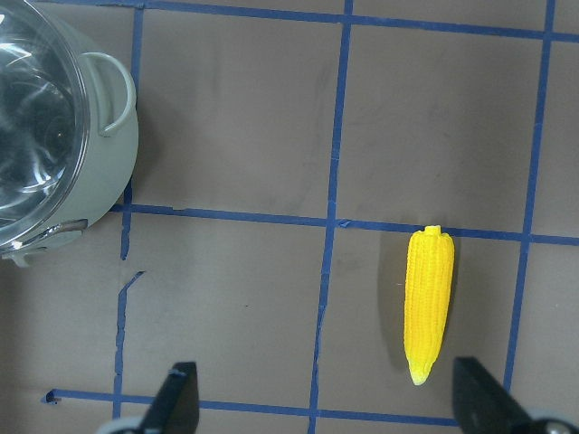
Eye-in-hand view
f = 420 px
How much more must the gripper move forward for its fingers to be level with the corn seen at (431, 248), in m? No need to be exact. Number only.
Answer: 0.30
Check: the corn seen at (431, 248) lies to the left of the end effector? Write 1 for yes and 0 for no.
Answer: 0
